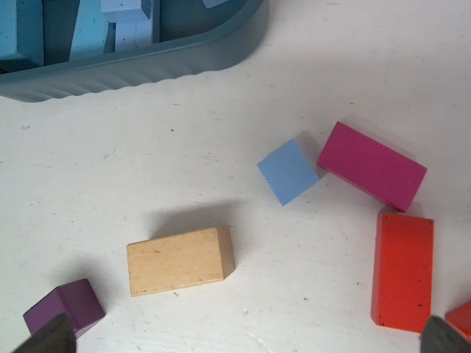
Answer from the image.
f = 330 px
[request] Which way would a fan aimed from the pink block at (x=356, y=158) at the plain wood block at (x=183, y=260) push the air, left or right as seen by the camera?
A: left
B: right
[reply] A
[request] If the picture were rotated 90 degrees to the left, would the plain wood block at (x=183, y=260) sit below or above the pink block at (x=356, y=158)?
A: below
B: above
[reply] A
